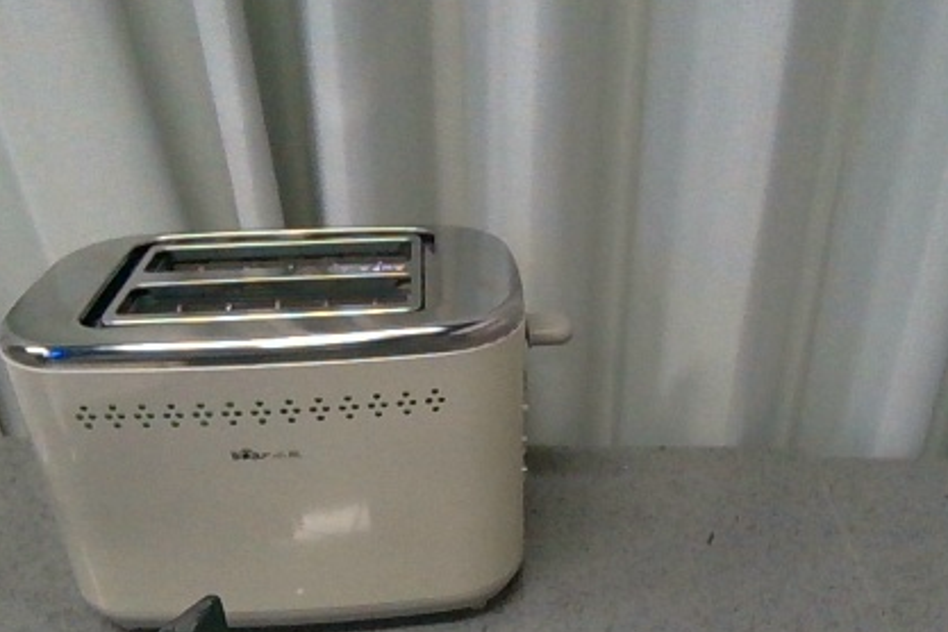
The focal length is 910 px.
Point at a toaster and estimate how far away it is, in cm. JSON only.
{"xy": [271, 419], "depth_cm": 42.2}
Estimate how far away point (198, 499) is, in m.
0.443
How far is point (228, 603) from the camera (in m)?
0.479
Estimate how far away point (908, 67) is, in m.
0.556
